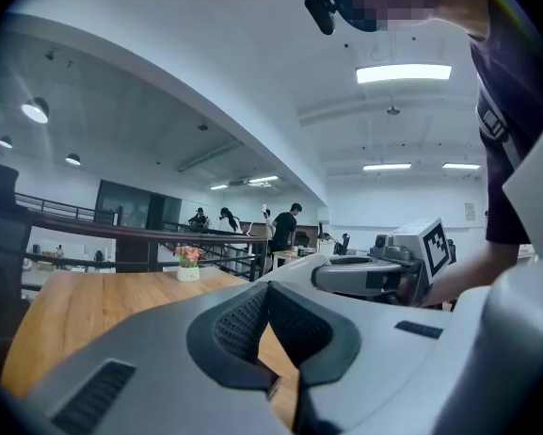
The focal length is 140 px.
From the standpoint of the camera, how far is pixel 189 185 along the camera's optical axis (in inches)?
252.10

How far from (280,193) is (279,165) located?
3.71 m

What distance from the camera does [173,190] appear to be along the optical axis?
19.000 feet

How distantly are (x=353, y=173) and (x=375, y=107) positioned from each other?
2613 mm

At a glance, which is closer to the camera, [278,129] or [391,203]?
[278,129]

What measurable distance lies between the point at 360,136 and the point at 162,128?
5.66 m

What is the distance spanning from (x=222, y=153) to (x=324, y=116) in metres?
3.28

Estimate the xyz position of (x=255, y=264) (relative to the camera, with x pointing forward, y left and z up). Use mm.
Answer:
(1979, 227, -670)

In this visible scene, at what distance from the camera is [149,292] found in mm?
486

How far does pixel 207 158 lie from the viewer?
472.9cm

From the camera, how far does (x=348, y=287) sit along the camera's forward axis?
0.14 m

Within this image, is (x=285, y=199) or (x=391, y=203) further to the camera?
(x=285, y=199)

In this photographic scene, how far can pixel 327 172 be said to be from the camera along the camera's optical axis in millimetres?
4978

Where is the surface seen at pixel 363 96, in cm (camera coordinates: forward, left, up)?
(202.8, -186.7, 241.4)

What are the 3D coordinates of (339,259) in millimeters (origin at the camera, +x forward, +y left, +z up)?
(211, -108, -67)

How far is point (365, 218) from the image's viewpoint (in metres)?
4.56

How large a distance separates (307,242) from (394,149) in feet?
12.52

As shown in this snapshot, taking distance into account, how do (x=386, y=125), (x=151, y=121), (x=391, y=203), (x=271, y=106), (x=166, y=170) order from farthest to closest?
1. (x=166, y=170)
2. (x=391, y=203)
3. (x=151, y=121)
4. (x=386, y=125)
5. (x=271, y=106)

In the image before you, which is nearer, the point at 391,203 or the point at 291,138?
the point at 291,138

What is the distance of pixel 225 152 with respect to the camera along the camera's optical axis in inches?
167.37

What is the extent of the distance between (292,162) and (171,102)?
10.455 feet

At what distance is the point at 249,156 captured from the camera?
15.547 ft

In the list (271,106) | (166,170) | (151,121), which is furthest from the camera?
(166,170)
